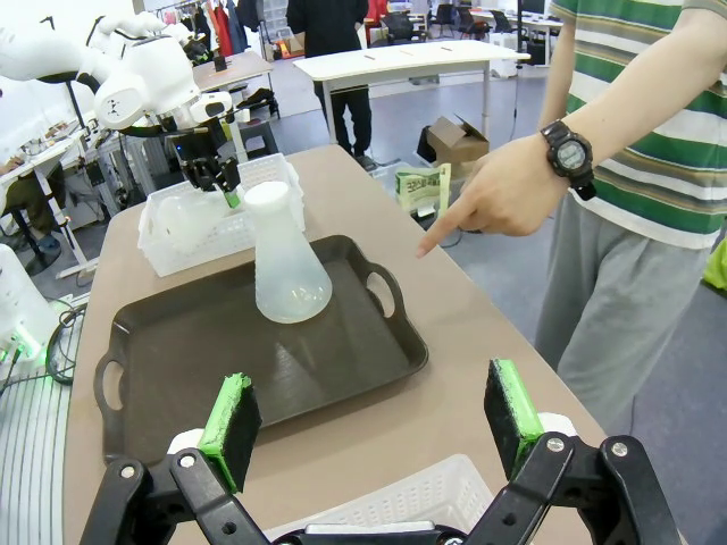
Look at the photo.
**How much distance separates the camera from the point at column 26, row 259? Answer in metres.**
The point at column 26, row 259 appears at a camera distance of 2.57 metres.

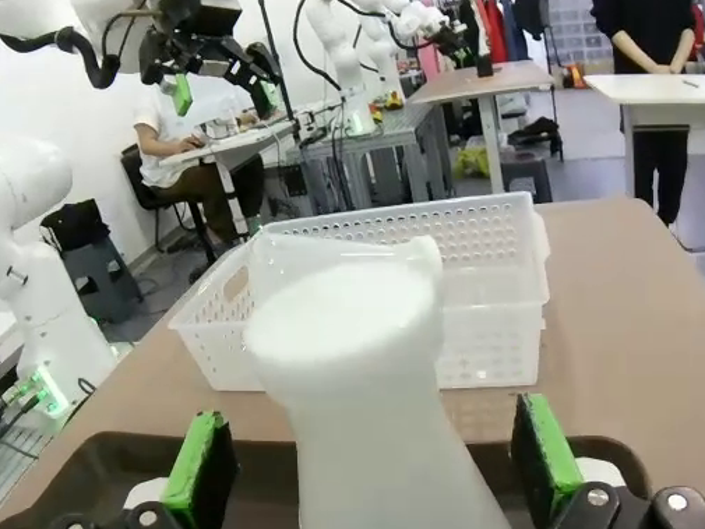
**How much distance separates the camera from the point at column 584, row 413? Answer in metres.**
The point at column 584, row 413 appears at a camera distance of 0.29 metres.

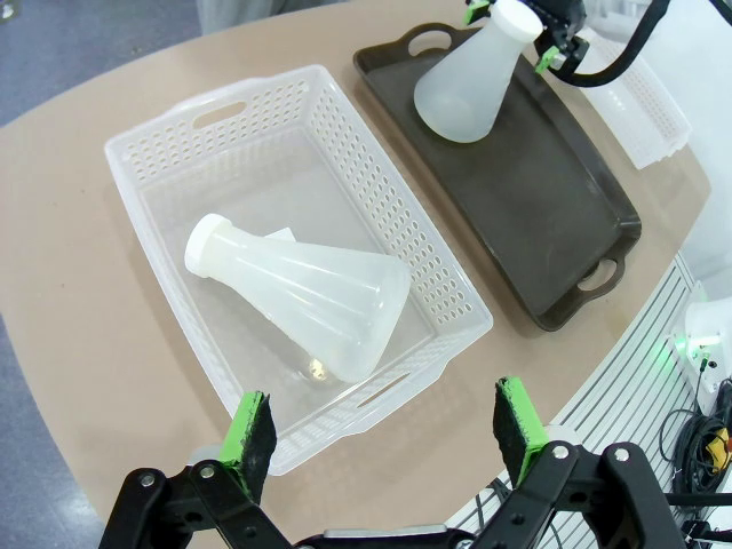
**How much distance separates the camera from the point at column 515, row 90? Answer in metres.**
The point at column 515, row 90 appears at a camera distance of 0.54 metres.

